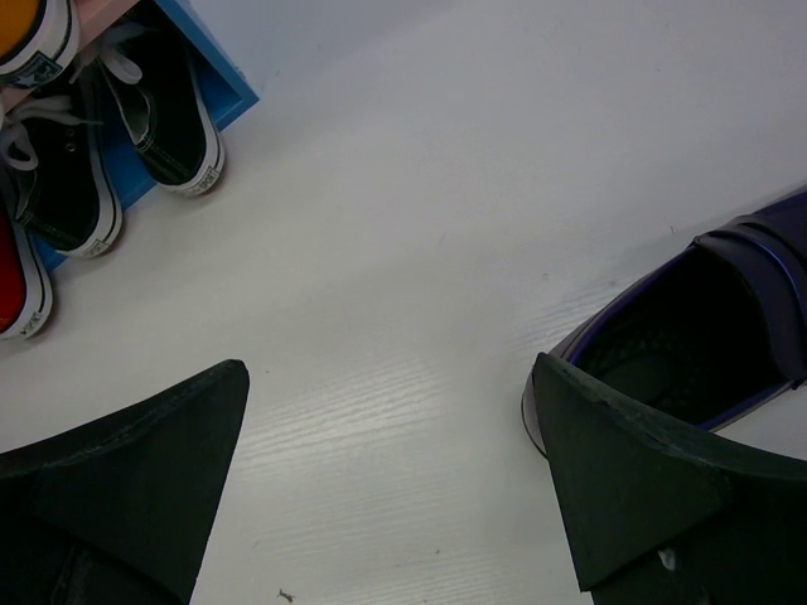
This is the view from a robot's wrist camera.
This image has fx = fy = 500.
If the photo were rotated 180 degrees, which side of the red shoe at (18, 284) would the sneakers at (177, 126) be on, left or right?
left

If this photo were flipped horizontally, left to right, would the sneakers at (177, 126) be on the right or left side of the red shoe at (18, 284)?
left

